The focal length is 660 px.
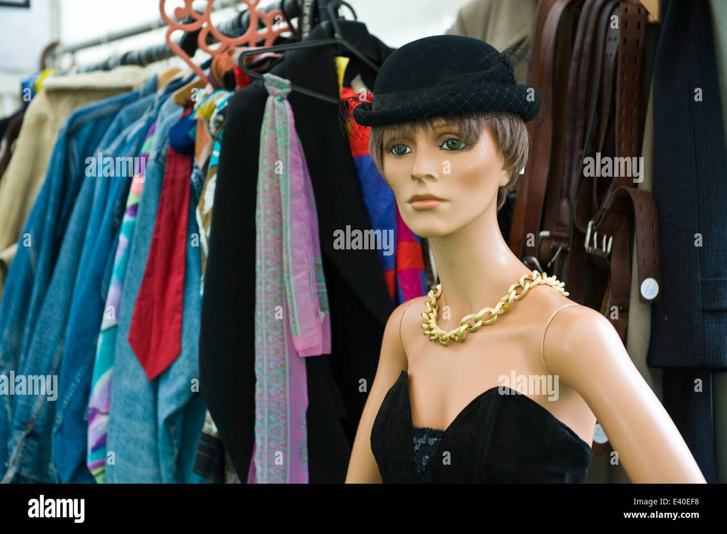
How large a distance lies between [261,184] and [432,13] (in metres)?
0.95

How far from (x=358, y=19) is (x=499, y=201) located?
1390mm

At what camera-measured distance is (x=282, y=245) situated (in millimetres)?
1374

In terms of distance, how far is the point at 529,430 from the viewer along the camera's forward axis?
826mm

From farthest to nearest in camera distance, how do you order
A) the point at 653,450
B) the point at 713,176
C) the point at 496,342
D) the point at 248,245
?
the point at 248,245 → the point at 713,176 → the point at 496,342 → the point at 653,450

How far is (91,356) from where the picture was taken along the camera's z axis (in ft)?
5.82

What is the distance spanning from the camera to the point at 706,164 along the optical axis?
1220mm

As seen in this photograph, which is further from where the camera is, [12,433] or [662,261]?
[12,433]

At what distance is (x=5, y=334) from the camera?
191 cm

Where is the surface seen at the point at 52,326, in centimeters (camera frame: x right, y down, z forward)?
(-85, 16, 181)

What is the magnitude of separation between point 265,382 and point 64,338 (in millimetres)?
801

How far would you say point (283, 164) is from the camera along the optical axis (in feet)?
4.55

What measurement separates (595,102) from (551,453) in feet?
2.75

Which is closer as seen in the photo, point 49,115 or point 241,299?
point 241,299

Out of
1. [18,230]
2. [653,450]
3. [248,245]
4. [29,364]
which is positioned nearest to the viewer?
[653,450]

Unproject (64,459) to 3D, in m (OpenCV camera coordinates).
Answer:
(-0.78, 0.50, 1.72)

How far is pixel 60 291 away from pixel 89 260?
13 centimetres

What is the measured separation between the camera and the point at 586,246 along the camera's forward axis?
1324 mm

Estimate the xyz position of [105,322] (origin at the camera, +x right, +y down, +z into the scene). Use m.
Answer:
(-0.66, 0.14, 1.69)

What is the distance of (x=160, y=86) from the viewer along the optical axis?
6.86 feet

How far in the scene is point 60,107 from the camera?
225 cm

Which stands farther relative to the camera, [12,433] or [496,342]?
[12,433]

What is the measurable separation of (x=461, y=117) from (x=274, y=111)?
0.68 m
